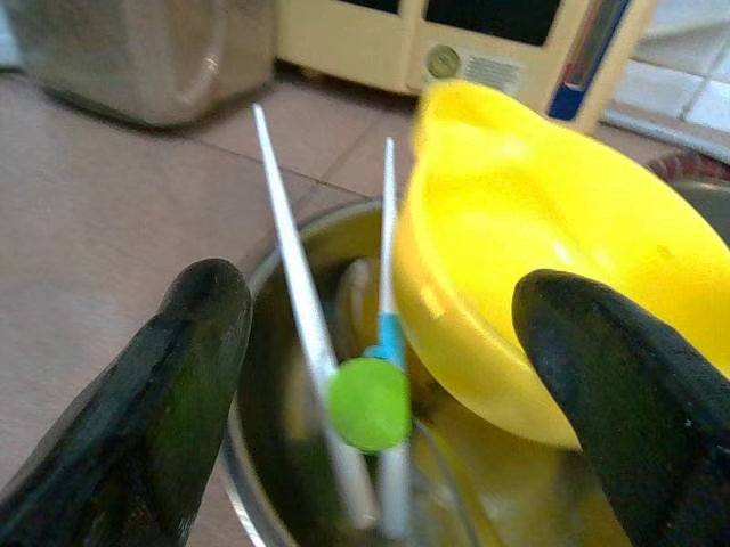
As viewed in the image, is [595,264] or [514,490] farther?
[595,264]

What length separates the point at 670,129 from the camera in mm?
343

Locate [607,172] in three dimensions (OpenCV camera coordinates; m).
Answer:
(0.088, -0.038, 0.167)

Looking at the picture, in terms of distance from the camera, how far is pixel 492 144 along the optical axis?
17.2cm

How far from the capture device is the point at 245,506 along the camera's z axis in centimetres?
10.3

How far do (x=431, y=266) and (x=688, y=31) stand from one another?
39.0cm

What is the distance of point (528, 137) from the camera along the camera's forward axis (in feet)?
0.560

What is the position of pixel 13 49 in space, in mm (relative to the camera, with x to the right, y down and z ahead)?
(-204, -130, 259)

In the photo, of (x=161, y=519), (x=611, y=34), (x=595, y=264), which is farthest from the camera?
(x=611, y=34)

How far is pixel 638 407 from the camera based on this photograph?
6.6cm

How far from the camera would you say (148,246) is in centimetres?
18.6

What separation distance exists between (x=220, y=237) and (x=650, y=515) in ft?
0.575

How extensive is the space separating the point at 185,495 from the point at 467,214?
0.136 m

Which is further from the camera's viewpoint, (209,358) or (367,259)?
(367,259)

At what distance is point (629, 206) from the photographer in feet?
0.542

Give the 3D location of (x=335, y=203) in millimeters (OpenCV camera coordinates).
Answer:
(-16, -36, 228)

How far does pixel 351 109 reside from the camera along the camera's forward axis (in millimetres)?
300

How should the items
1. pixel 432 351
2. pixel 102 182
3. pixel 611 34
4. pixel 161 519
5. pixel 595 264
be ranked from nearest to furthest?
pixel 161 519
pixel 432 351
pixel 595 264
pixel 102 182
pixel 611 34

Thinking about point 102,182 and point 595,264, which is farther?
point 102,182

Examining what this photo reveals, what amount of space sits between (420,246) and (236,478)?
7.0 centimetres

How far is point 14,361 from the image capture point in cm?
14.1

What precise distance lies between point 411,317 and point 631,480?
0.062 metres

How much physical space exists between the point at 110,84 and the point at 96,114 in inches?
1.33
